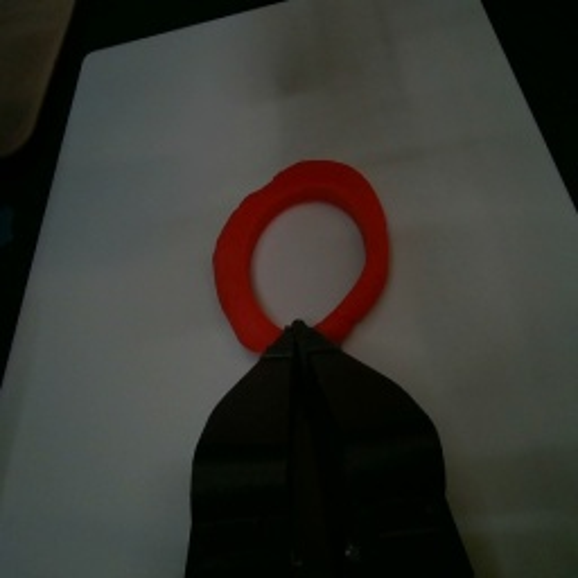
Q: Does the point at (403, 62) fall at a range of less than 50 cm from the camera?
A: yes
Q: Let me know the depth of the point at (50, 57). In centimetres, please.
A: I'd say 22.7 cm.
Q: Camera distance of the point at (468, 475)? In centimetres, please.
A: Looks like 11.5 cm.
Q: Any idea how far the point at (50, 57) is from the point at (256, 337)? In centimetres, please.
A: Around 21.3 cm, point to point.
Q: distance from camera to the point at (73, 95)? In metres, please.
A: I'd say 0.212 m.
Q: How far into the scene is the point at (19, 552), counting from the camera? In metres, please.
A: The camera is 0.126 m from the point at (19, 552).
